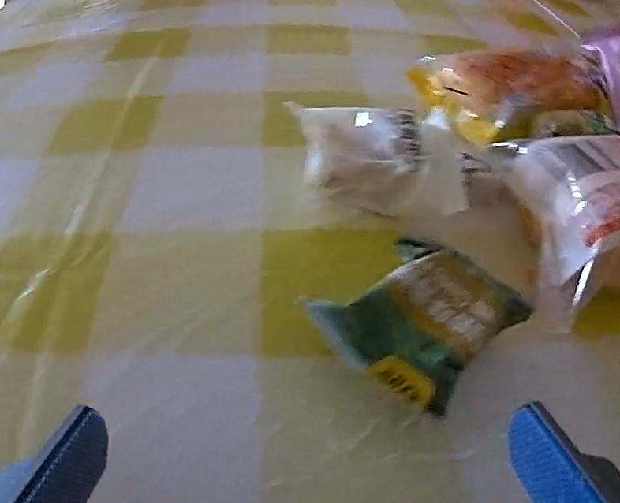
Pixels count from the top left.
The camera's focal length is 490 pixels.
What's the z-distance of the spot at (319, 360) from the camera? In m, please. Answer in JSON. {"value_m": 0.15}
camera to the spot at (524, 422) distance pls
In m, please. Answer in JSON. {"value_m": 0.10}
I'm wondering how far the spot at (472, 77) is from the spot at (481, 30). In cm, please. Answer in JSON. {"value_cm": 19}
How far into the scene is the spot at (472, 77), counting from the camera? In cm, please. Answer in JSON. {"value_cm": 23}
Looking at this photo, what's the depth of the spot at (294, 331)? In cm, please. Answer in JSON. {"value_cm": 16}
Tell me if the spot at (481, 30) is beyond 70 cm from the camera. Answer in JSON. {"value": false}
